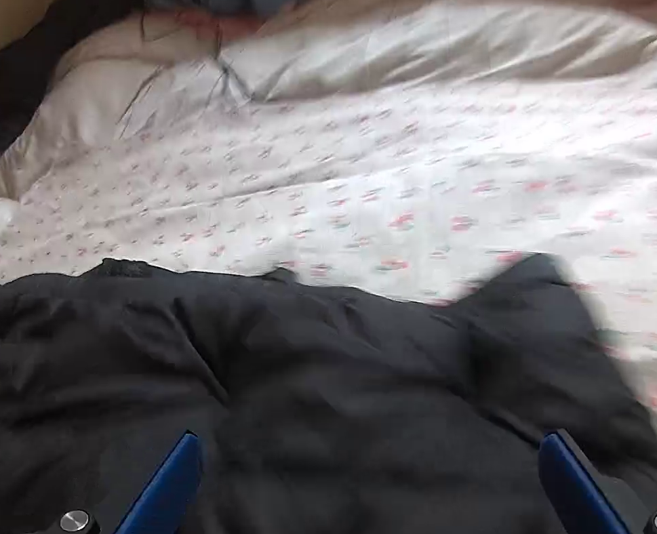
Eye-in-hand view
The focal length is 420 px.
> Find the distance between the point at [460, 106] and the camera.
39.5 cm
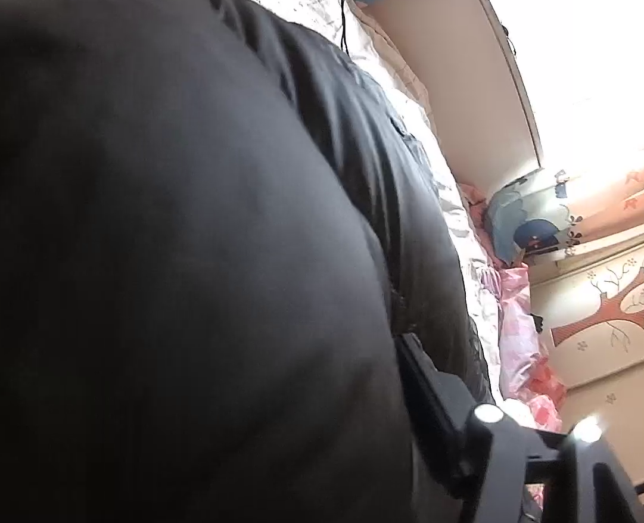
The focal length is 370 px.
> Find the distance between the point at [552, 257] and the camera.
152.3 cm
